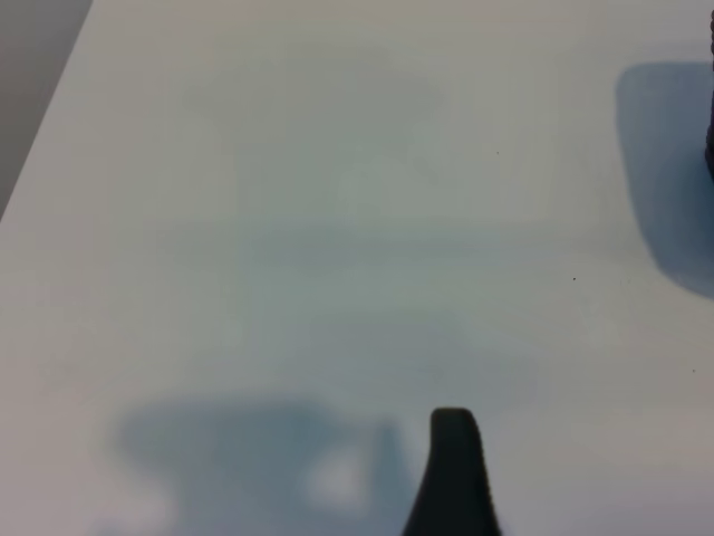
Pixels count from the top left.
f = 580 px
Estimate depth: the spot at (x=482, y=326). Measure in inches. 12.9in
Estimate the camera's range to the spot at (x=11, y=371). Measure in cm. 31.8cm
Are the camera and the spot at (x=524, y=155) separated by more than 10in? Yep
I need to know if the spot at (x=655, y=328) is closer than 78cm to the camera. Yep
